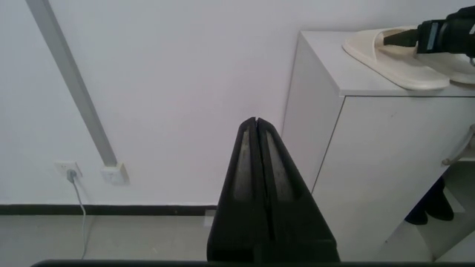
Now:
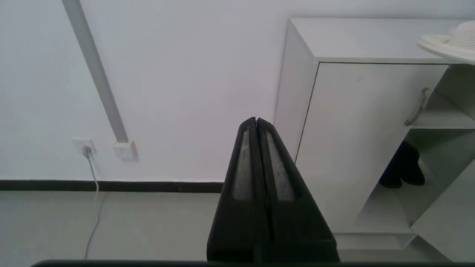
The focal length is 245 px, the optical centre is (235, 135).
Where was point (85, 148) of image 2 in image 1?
[70, 172]
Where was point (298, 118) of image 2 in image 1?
[313, 154]
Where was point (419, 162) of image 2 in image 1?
[445, 191]
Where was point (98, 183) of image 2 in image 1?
[84, 207]
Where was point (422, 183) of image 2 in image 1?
[451, 218]
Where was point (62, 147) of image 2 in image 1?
[44, 171]
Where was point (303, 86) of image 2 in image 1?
[320, 118]
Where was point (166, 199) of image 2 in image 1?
[160, 224]
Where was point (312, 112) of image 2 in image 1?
[332, 151]
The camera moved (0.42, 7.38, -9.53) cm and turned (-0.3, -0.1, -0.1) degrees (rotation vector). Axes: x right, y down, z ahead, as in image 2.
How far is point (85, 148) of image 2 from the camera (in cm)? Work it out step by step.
Same point in image 1: (70, 172)
Lens distortion: small
Without the rotation = (70, 172) rotated by (0.3, 0.1, 0.1) degrees = (71, 170)
Shift in y = 170 - 148 = 22 px
Pixels from centre = 170 - 135 = 35 px
Depth = (focal length * move down - pixels from centre * move ahead) / shift = (245 * 7.38 - 35 * (-9.53)) / 22 = (1808.1 - (-333.55)) / 22 = 2141.65 / 22 = 97.3 cm
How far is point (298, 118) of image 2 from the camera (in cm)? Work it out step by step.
Same point in image 1: (313, 154)
Lens distortion: small
Without the rotation = (313, 154) rotated by (0.3, 0.1, 0.1) degrees = (313, 153)
Shift in y = 153 - 118 = 35 px
Pixels from centre = 153 - 135 = 18 px
Depth = (focal length * move down - pixels from centre * move ahead) / shift = (245 * 7.38 - 18 * (-9.53)) / 35 = (1808.1 - (-171.54)) / 35 = 1979.64 / 35 = 56.6 cm
